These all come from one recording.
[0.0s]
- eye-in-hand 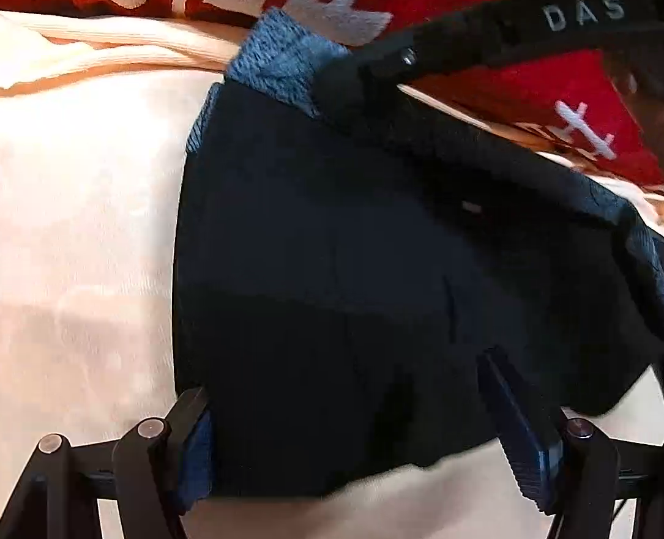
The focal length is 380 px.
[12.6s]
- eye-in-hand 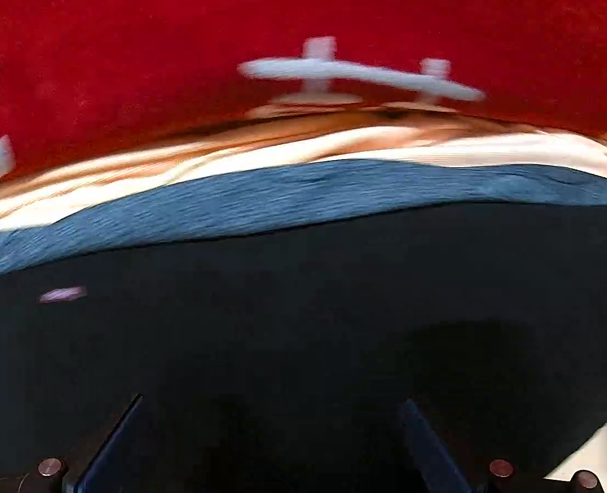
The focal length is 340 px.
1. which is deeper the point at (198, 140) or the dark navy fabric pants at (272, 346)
point at (198, 140)
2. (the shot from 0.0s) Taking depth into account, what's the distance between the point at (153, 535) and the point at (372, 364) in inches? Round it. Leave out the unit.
6
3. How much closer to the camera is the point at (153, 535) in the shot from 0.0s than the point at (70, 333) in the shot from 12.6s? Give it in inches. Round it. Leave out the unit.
4
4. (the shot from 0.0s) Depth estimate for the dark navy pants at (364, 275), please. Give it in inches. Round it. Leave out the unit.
8
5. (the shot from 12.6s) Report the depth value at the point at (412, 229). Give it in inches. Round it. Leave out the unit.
8
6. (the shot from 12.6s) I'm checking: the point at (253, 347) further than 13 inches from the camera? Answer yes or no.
No
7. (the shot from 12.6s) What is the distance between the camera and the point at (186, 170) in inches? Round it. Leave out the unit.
9
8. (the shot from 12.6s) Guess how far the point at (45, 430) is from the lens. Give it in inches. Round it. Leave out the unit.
5
